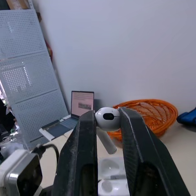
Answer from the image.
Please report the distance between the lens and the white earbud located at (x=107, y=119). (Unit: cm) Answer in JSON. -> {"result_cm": 9.8}
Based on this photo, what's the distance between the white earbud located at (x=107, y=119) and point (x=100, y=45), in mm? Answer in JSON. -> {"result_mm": 871}
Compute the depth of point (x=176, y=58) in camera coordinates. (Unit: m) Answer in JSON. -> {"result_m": 0.602}
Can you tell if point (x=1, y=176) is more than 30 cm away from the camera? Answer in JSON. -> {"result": false}
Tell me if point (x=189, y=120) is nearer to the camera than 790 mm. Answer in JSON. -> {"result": true}
